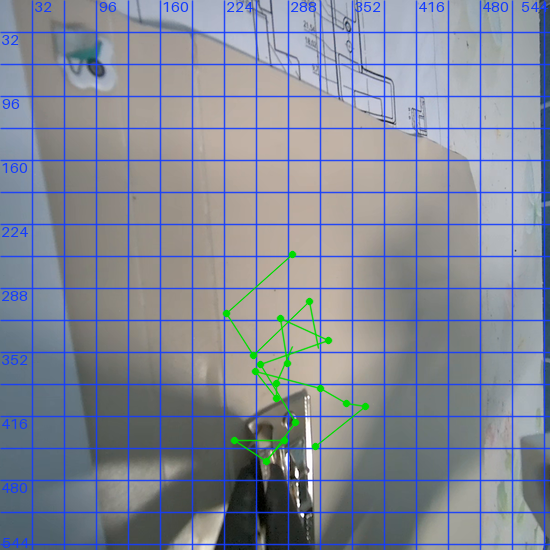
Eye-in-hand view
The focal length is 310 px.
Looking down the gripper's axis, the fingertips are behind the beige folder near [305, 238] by 4.9 centimetres.
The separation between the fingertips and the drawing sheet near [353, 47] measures 16.1 centimetres.
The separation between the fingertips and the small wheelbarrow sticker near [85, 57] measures 11.1 centimetres.
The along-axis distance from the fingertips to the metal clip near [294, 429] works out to 2.1 centimetres.
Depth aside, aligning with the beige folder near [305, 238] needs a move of 1.9 centimetres to the right and 5.5 centimetres up.
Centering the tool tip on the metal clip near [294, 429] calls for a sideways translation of 1.5 centimetres to the right.
